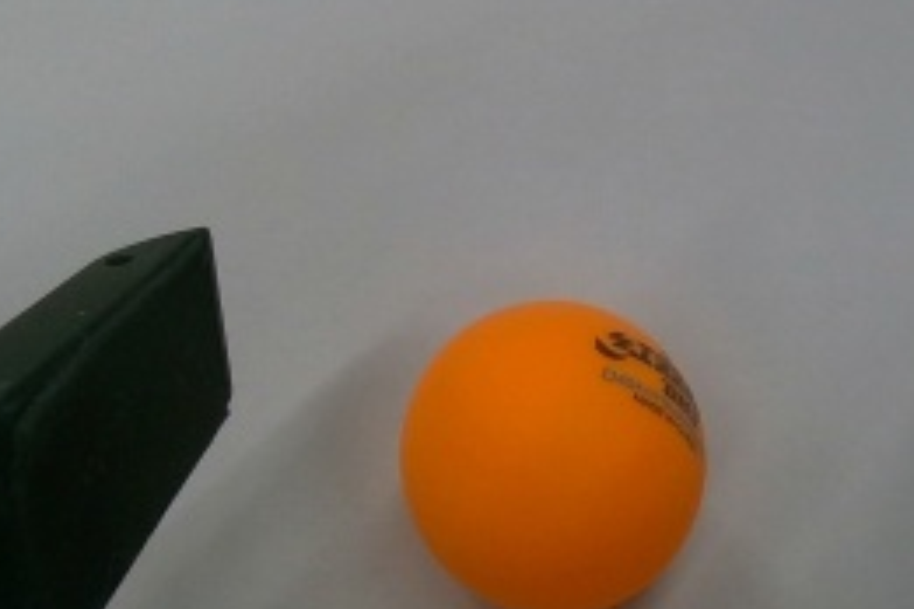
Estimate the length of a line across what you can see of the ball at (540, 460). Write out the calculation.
Real span ≈ 3.8 cm
Edges: (400, 460), (705, 460)
Apparent span = 705 - 400 = 305 px
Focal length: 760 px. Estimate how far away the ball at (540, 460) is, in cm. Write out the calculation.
Distance from the camera = focal length * real span / apparent span = 760 * 3.8 / 305 = 9.5 cm
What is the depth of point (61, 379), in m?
0.06
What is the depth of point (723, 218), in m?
0.15
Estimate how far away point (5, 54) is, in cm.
15.9
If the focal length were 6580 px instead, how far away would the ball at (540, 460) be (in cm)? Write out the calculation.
Distance from the camera = focal length * real span / apparent span = 6580 * 3.8 / 305 = 82.0 cm
